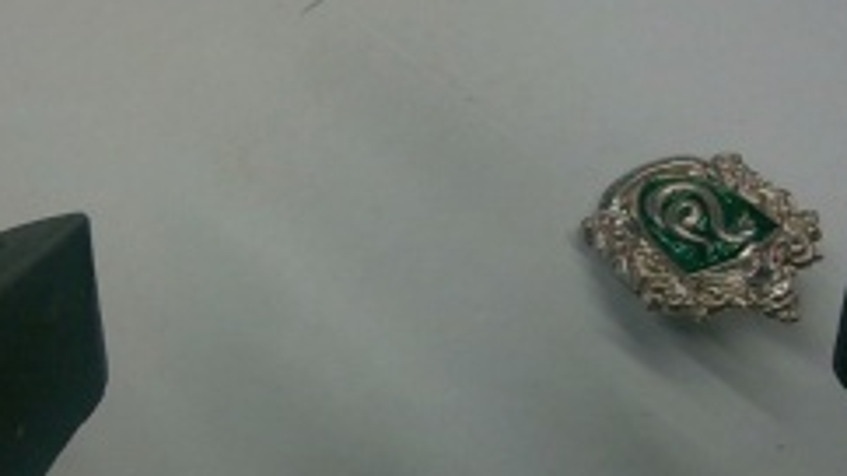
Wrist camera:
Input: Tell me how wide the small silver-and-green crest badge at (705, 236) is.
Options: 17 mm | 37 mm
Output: 37 mm
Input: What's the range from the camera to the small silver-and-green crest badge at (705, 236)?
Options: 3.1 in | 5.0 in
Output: 5.0 in
